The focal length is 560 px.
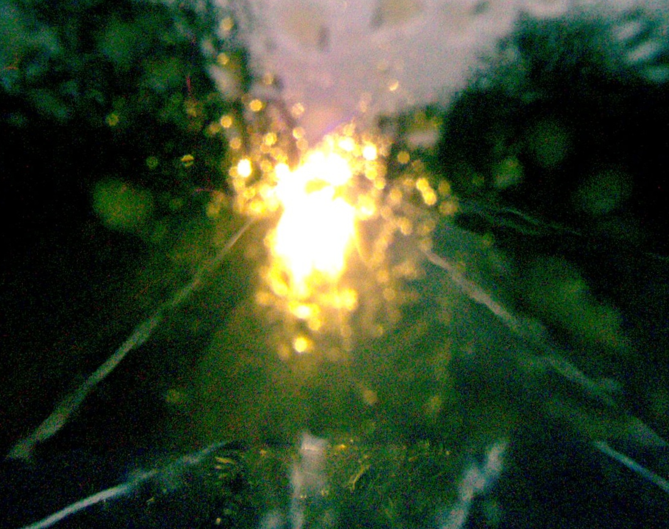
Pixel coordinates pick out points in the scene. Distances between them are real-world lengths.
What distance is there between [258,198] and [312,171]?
427 centimetres

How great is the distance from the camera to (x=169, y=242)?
40.6 ft

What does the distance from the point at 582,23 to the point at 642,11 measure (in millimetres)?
6428

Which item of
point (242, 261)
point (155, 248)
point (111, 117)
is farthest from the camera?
point (111, 117)

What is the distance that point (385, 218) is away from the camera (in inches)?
567

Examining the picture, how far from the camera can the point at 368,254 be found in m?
9.49

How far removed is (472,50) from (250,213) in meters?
23.6

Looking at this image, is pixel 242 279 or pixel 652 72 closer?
pixel 242 279

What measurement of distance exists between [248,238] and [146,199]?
55.3 feet

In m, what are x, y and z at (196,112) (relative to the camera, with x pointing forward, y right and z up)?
(40.80, -10.66, 11.50)

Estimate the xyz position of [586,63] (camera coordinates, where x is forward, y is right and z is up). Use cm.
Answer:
(2828, 1322, 1050)

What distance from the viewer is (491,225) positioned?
13.2 meters

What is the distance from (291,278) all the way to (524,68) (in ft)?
91.0

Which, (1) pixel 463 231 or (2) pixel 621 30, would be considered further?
(2) pixel 621 30

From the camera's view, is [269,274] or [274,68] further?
[274,68]

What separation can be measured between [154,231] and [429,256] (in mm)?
8031

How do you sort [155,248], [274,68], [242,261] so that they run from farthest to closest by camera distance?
[274,68] > [155,248] > [242,261]

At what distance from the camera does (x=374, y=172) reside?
58425 mm

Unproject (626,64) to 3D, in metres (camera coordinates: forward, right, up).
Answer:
(25.56, 13.79, 9.39)

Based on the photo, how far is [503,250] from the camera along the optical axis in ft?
31.8

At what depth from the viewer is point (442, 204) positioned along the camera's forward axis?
61.6 ft

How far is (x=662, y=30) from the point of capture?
26.0 meters

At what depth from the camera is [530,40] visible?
31.7m
